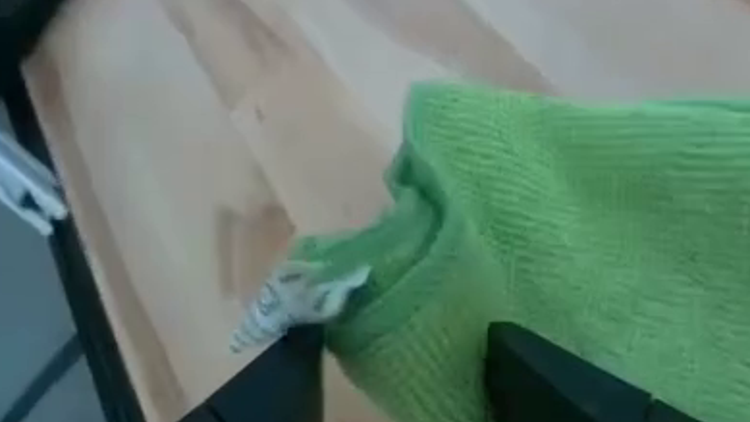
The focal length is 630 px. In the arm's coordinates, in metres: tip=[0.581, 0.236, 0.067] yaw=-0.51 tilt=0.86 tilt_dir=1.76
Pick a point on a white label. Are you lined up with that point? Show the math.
White label: at (309, 293)
Going straight down, the gripper lands at: (424, 350)
Offset right in the image: about -0.011 m
Offset up in the image: about 0.009 m
Image right, in the arm's axes = (cos(yaw), sin(yaw)) = (cos(-0.51), sin(-0.51)) = (0.873, -0.488)
Image up, in the arm's axes = (-sin(yaw), cos(yaw)) = (0.488, 0.873)
Move = offset right * image right + offset up * image up = -0.011 * (0.873, -0.488) + 0.009 * (0.488, 0.873) = (-0.005, 0.013) m
New position = tip + move = (0.581, 0.236) + (-0.005, 0.013) = (0.576, 0.249) m
Distance to move = sqrt((-0.005)^2 + 0.013^2) = 0.014 m
Lined up (within 0.02 m)? 0.014 < 0.02, so yes
